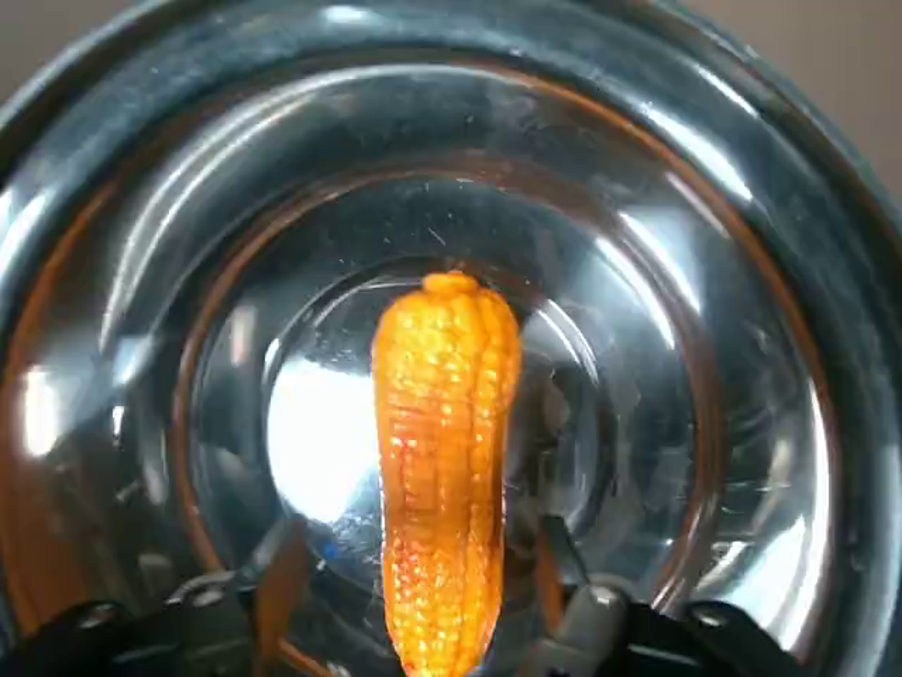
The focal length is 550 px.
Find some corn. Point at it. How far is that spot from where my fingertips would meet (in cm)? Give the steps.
Where the fingertips would meet: pixel (422, 532), depth: about 15.6 cm
Corn: pixel (444, 466), depth: about 14.8 cm
Ahead = object depth - fingertip depth = 14.8 - 15.6 = -0.8 cm
Right of the fingertips: about 0.6 cm
Down from the fingertips: about -2.1 cm
Straight-line distance = sqrt(ahead^2 + right^2 + down^2) = sqrt((-0.8)^2 + 0.6^2 + (-2.1)^2) = 2.3 cm
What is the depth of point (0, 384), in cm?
16.8
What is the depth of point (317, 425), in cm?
19.1
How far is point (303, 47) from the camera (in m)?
0.159
